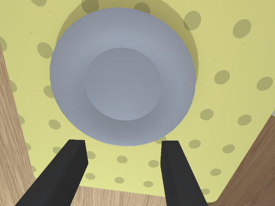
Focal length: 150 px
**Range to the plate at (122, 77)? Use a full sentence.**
From where the picture was taken, the plate at (122, 77) is about 19.5 centimetres away.

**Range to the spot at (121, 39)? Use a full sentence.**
From where the picture was taken, the spot at (121, 39) is about 17.1 centimetres away.

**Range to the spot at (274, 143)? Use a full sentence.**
From where the picture was taken, the spot at (274, 143) is about 100.8 centimetres away.

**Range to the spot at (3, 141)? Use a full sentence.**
From where the picture was taken, the spot at (3, 141) is about 26.0 centimetres away.

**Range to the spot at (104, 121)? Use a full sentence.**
From where the picture was taken, the spot at (104, 121) is about 22.3 centimetres away.

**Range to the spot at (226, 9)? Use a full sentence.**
From where the picture was taken, the spot at (226, 9) is about 16.1 centimetres away.

